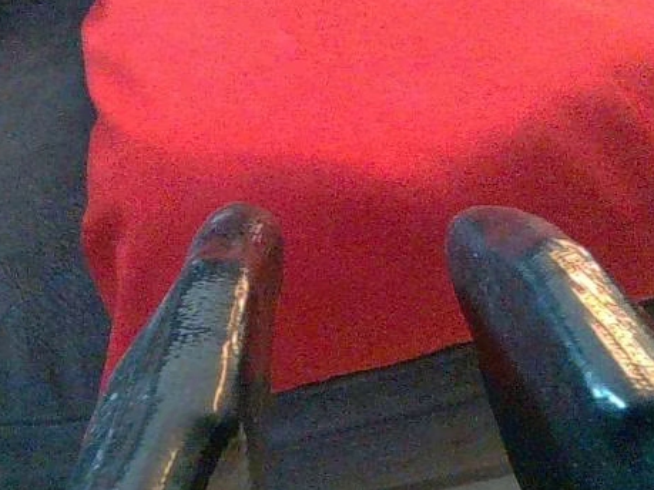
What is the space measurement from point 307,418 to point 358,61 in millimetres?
177

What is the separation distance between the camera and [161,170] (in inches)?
7.42

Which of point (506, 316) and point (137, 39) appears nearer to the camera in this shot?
point (506, 316)

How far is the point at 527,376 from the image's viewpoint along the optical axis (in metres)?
0.071

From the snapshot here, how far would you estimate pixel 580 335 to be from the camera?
0.064m

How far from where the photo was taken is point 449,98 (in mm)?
185

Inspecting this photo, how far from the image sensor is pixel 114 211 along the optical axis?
19.7 centimetres

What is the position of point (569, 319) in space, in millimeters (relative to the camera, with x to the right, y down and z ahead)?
(27, 8, 66)

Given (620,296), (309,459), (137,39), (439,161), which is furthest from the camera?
(309,459)

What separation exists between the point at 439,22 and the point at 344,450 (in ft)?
0.741

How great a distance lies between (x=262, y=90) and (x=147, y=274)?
0.241 feet

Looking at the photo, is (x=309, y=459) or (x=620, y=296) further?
(x=309, y=459)

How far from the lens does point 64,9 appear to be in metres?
0.361

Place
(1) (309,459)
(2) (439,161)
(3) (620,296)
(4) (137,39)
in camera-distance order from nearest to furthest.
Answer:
(3) (620,296), (2) (439,161), (4) (137,39), (1) (309,459)

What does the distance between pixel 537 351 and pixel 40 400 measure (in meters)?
0.249

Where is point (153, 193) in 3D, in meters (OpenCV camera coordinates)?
(-0.059, -0.018, 0.188)

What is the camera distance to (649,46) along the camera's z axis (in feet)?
0.624

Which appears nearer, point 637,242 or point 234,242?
point 234,242

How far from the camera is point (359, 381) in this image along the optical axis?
275 mm

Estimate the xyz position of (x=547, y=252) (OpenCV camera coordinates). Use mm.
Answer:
(28, 1, 74)

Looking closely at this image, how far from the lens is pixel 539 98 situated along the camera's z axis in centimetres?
18.4

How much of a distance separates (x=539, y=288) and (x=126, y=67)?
7.79 inches

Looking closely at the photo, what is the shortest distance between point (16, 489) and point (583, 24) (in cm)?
32.4
